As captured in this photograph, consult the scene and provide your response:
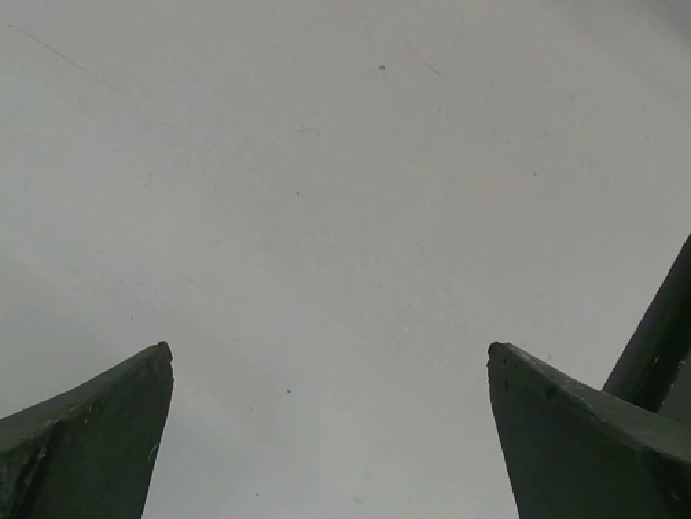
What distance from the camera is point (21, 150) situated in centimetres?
28.1

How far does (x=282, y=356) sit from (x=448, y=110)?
0.643 ft

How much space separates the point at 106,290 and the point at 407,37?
249 mm

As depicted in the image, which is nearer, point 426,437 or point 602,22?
point 426,437

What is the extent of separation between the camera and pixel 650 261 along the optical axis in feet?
1.27

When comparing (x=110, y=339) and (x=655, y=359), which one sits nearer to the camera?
(x=110, y=339)

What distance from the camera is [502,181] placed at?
364 mm

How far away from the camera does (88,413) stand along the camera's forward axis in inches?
3.74

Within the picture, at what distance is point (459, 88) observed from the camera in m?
0.37

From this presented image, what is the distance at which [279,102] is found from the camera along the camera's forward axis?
329 millimetres

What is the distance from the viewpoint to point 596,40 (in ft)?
1.35

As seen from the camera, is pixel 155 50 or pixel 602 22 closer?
pixel 155 50

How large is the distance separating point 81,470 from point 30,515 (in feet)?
0.05

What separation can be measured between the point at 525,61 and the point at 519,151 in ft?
0.23

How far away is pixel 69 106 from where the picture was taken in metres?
0.29

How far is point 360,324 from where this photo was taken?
1.032 feet

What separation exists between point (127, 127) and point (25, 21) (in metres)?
0.08

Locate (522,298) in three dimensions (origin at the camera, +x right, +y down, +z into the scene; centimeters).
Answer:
(11.5, 2.6, 35.0)

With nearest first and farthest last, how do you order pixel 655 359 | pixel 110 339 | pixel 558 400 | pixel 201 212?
1. pixel 558 400
2. pixel 110 339
3. pixel 201 212
4. pixel 655 359

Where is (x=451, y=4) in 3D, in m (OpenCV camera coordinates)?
(0.073, -0.176, 0.381)

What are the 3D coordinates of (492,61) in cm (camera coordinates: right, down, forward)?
(10.2, -13.8, 38.2)

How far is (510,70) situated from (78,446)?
14.70 inches

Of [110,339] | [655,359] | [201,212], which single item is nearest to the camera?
[110,339]
